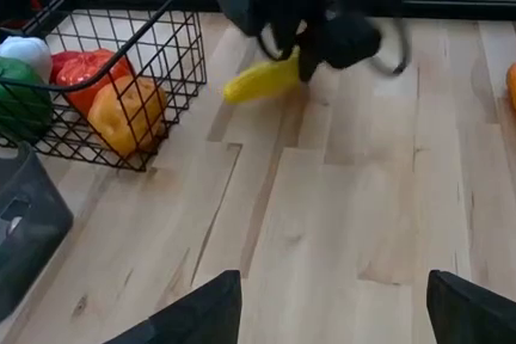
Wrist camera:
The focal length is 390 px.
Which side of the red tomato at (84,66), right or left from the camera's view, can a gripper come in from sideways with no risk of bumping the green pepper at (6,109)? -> right
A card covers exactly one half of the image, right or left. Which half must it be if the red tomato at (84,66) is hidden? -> left
